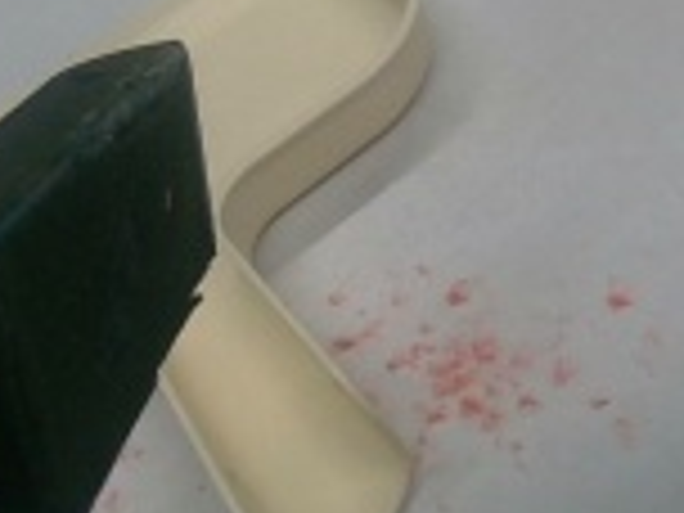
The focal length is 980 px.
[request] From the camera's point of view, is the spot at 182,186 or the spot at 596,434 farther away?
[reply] the spot at 596,434
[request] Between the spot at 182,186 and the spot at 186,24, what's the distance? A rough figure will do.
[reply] 20 centimeters
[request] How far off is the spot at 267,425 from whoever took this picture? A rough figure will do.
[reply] 19 centimeters
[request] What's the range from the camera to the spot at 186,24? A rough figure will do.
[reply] 29 centimeters
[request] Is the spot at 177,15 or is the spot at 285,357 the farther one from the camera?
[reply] the spot at 177,15
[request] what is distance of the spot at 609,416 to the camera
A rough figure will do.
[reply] 17 centimeters
